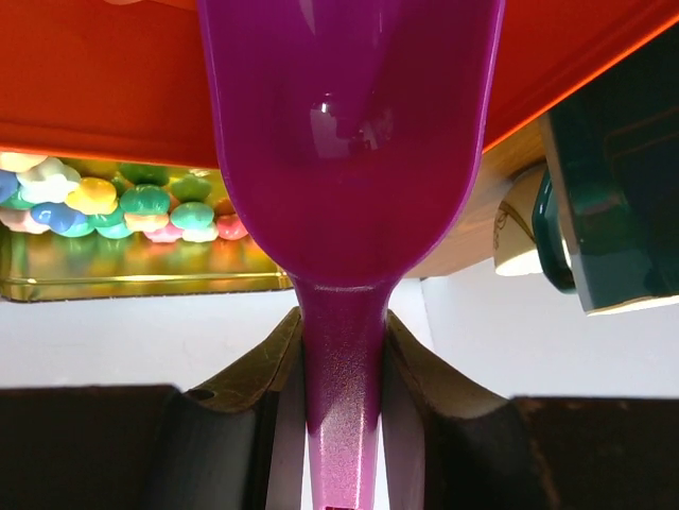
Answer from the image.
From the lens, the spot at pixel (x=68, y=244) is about 0.239 m away.
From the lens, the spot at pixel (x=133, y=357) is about 0.497 m away.
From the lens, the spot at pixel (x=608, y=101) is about 0.126 m away.
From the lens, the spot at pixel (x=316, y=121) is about 0.087 m away.
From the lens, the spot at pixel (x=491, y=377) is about 0.581 m away.
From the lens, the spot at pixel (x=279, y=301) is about 0.605 m away.
